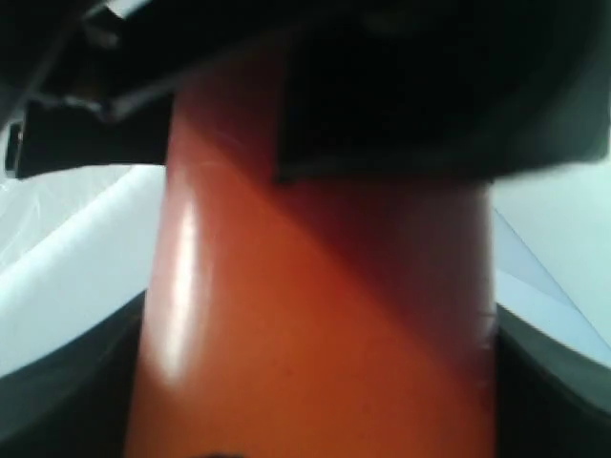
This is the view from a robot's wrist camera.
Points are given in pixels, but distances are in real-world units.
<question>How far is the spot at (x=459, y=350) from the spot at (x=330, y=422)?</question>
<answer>~2.6 cm</answer>
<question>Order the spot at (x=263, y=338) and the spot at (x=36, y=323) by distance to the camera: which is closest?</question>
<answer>the spot at (x=263, y=338)</answer>
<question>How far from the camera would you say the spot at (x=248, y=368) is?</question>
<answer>~7.5 cm</answer>
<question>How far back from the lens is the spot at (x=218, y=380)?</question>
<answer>~7.6 cm</answer>
